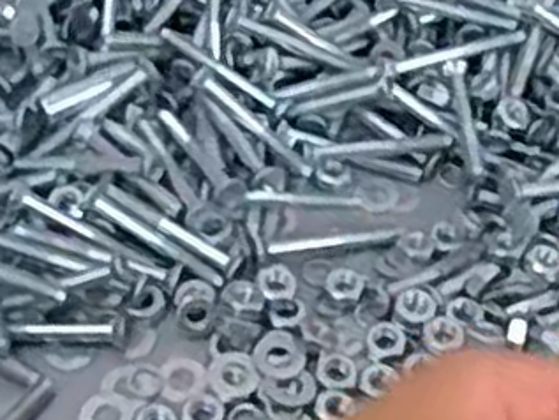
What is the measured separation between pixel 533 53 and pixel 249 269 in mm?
143

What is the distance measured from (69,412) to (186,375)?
0.038 m

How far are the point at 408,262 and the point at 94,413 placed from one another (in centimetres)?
11.8

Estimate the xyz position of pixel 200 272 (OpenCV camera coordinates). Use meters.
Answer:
(-0.026, 0.021, 0.403)

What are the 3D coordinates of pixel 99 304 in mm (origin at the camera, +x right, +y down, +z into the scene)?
(-59, 31, 396)

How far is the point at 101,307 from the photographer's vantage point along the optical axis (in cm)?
39.3

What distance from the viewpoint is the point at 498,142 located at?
44.2 cm

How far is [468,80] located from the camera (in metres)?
0.454

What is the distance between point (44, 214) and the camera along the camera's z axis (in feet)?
1.360

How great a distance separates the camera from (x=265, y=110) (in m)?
0.456

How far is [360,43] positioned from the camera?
18.59 inches

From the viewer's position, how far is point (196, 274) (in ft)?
1.318

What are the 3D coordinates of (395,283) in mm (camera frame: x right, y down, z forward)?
(40, 25, 406)

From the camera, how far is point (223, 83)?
1.471 feet

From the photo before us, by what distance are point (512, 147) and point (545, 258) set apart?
0.177ft

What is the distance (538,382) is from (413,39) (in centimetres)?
21.3

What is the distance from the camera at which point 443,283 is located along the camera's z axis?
0.406 meters
